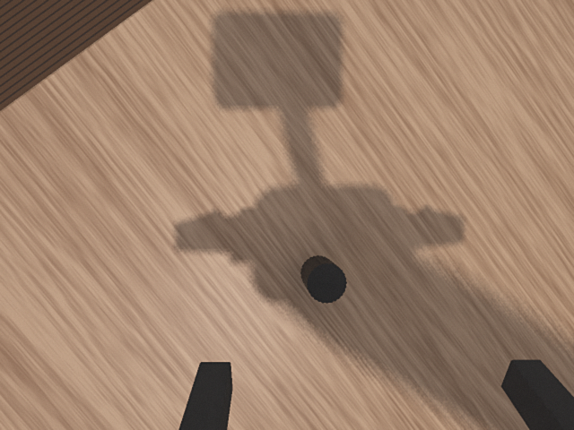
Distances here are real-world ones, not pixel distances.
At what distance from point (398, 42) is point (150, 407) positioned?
0.788 ft

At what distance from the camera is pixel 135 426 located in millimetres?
190

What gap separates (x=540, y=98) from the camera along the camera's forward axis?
20.2cm

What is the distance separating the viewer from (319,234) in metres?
0.195

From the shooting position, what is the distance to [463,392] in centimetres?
20.5

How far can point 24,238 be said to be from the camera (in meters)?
0.182

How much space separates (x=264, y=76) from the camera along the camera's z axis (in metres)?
0.189

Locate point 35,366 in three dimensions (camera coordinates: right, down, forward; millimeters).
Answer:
(-131, 79, 185)

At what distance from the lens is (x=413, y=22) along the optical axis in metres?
0.194

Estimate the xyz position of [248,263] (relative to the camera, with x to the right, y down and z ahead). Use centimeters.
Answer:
(-2.1, 2.7, 19.2)

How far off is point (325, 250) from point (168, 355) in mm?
102

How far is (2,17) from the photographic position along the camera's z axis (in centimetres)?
97.4

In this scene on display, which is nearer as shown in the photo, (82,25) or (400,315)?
(400,315)

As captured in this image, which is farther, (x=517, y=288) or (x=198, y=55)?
(x=517, y=288)

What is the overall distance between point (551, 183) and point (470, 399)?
135 millimetres

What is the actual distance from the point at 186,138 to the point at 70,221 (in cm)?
7.4

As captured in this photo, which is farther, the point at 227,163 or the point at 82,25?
the point at 82,25
